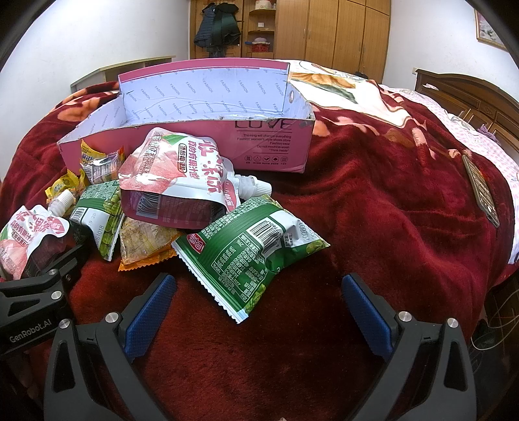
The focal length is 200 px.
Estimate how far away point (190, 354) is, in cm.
7.1
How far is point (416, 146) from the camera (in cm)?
25.8
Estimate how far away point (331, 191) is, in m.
0.16
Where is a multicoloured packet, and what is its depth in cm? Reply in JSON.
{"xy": [235, 256], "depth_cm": 9.3}
